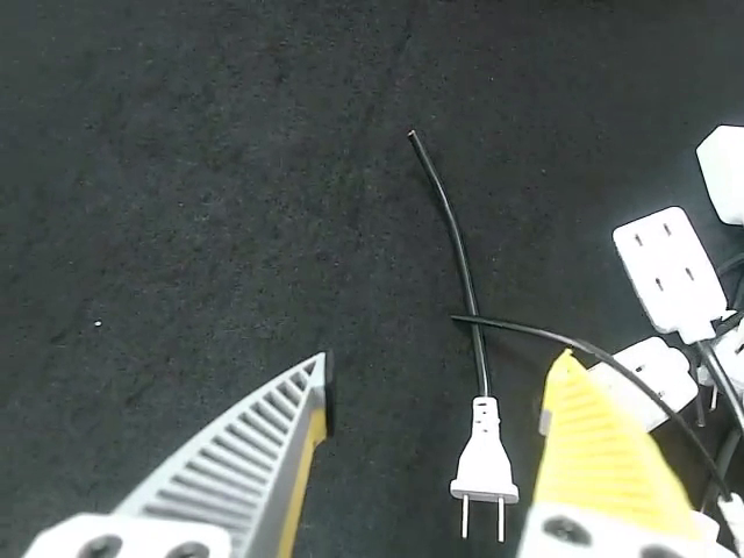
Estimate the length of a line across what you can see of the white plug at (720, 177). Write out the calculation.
Real span ~ 4.6 cm
Edges: (720, 126), (720, 217)
Apparent span = 217 - 126 = 91 px
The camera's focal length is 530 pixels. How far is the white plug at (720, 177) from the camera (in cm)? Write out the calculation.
Distance from the camera = focal length * real span / apparent span = 530 * 4.6 / 91 = 26.8 cm
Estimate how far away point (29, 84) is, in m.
0.25
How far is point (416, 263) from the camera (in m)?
0.24
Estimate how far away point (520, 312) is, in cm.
23.3
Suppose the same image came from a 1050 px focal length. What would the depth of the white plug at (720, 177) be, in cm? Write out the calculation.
Distance from the camera = focal length * real span / apparent span = 1050 * 4.6 / 91 = 53.1 cm
